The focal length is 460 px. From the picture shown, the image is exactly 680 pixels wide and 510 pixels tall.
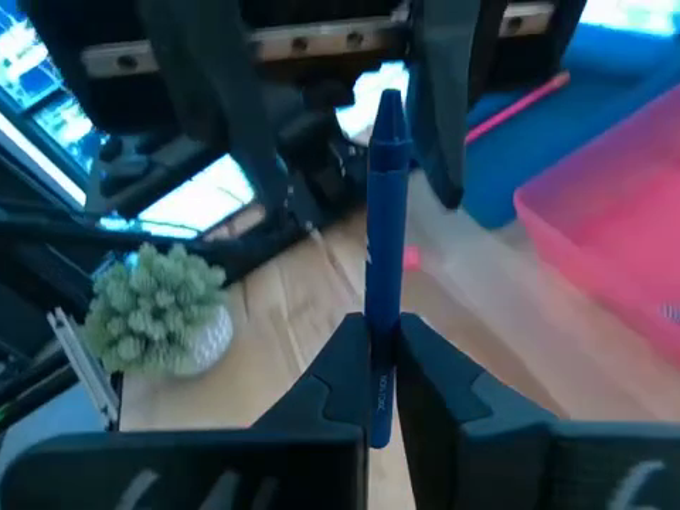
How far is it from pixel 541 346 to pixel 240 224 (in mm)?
497

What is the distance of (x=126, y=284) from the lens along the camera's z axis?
455mm

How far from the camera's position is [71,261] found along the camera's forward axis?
1.770 ft

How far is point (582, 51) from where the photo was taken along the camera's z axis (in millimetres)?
573

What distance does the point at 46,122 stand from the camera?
2.987 metres

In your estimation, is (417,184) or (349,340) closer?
(349,340)

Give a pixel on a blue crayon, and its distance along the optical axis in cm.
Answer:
(386, 213), 8.7 cm

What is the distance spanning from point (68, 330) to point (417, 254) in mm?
427

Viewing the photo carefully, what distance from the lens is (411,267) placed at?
1.614ft

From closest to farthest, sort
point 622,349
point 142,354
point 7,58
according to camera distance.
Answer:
1. point 622,349
2. point 142,354
3. point 7,58

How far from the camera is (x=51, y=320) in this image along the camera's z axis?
557 mm

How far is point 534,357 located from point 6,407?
69.4 centimetres

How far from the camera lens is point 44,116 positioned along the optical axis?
2974 mm

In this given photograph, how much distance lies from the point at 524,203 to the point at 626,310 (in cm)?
11.9

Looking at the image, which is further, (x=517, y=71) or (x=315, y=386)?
(x=517, y=71)

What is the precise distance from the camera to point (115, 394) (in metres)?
0.556

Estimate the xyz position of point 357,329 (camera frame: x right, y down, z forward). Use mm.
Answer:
(4, 15, 96)

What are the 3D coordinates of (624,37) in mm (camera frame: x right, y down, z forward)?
(316, -242, 504)
